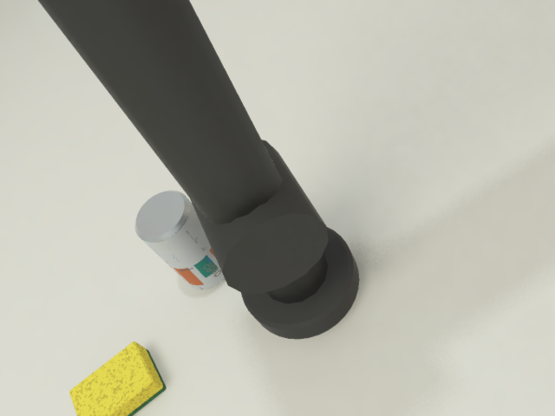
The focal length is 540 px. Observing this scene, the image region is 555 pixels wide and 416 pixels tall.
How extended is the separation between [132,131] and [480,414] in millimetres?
653

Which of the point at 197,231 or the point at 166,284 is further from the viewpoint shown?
the point at 166,284

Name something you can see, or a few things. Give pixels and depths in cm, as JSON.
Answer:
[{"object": "can", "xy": [179, 238], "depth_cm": 57.1}, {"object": "sponge", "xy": [120, 385], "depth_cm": 58.6}]

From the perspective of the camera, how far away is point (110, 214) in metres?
0.789

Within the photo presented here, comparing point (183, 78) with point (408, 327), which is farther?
point (408, 327)

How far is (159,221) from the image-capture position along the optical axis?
1.883 ft

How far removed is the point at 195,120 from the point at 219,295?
0.331m

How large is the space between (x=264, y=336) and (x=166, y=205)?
7.02 inches

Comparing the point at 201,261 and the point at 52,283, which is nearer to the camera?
the point at 201,261

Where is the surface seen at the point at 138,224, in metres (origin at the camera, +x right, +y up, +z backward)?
(-0.149, -0.017, -0.583)

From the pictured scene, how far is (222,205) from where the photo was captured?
425 mm

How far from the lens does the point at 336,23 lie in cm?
85.4

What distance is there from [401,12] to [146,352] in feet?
1.967

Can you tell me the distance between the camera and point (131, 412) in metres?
0.590

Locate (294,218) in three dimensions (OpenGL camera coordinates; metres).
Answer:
(0.014, -0.009, -0.440)

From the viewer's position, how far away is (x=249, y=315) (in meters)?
0.616

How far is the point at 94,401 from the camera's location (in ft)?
1.923

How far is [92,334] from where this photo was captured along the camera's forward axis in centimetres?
67.8
